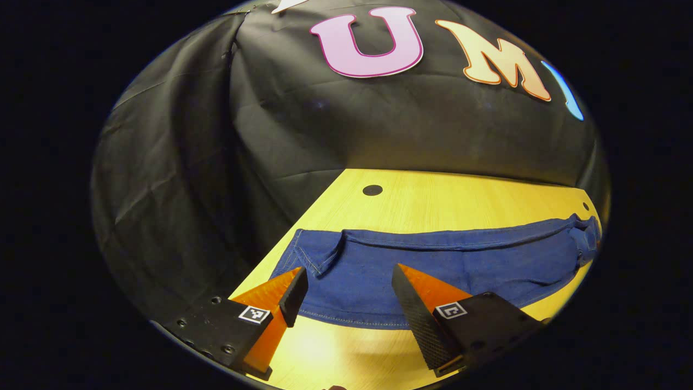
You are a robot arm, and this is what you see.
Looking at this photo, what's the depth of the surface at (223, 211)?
That's 20.7 inches.
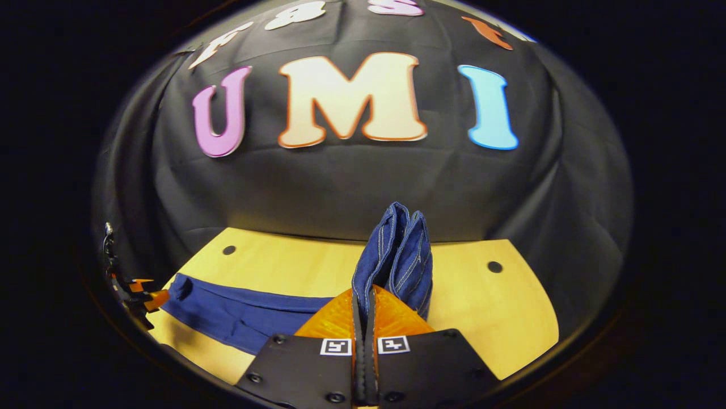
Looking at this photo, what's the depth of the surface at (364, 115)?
That's 14.5 inches.
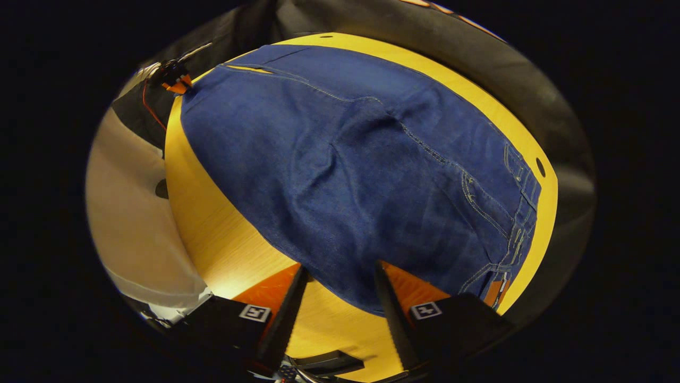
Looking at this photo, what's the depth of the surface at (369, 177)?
That's 6.8 inches.
